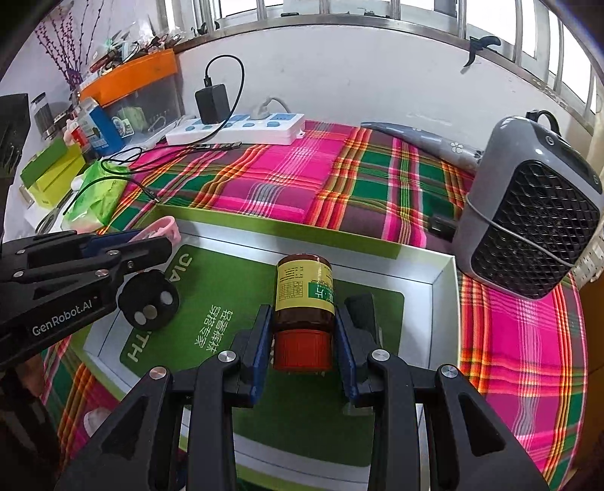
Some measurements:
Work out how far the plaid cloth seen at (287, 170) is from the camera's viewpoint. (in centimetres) 26.0 centimetres.
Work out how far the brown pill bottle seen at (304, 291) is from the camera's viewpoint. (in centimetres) 10.5 centimetres.
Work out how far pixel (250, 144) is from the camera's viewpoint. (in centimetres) 31.3 centimetres.
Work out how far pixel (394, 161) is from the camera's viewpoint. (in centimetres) 26.6 centimetres.
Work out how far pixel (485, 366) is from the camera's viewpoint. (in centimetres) 10.9 centimetres.
